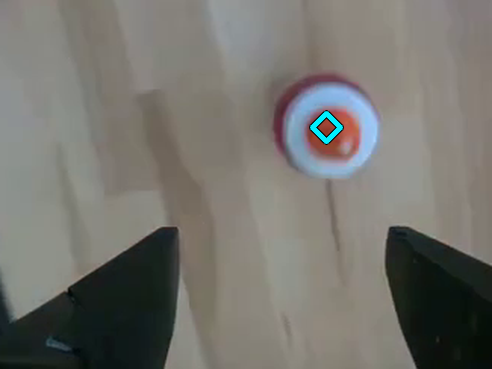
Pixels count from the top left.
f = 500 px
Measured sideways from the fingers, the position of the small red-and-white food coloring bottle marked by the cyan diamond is 0.4 inches right.
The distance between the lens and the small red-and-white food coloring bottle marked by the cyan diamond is 5.5 inches.
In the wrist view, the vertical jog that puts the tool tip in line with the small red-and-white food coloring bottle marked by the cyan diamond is 0.7 inches up.
